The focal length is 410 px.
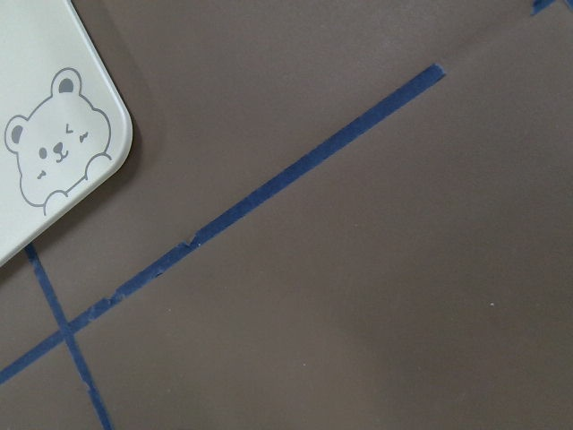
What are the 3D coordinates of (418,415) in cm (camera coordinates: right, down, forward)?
(7.4, 11.5, 23.5)

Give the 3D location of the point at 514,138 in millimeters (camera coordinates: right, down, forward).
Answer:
(121, -40, 222)

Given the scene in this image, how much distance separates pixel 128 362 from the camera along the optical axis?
0.30 metres

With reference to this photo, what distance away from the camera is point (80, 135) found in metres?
0.32

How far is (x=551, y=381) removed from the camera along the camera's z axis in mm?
214

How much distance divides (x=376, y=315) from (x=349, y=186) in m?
0.08

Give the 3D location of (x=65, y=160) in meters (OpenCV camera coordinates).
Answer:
(-0.173, -0.041, 0.323)

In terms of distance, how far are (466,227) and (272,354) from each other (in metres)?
0.14

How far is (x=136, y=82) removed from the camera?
304 millimetres

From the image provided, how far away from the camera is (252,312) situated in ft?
0.89

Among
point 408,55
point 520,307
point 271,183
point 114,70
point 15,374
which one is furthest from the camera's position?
point 15,374

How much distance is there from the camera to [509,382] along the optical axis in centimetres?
22.0

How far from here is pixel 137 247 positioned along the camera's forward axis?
0.988 ft

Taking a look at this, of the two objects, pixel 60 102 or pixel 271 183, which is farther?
pixel 60 102

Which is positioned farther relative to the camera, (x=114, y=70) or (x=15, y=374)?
(x=15, y=374)

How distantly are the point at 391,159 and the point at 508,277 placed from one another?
0.09 meters

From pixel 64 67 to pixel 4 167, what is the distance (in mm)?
101

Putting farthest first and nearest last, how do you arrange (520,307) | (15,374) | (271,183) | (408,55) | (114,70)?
(15,374), (114,70), (271,183), (408,55), (520,307)

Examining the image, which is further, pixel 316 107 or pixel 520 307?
pixel 316 107

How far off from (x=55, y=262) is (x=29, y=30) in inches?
7.62

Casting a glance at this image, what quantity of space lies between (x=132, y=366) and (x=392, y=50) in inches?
10.91

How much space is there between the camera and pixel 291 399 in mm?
260

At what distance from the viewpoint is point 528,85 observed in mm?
220
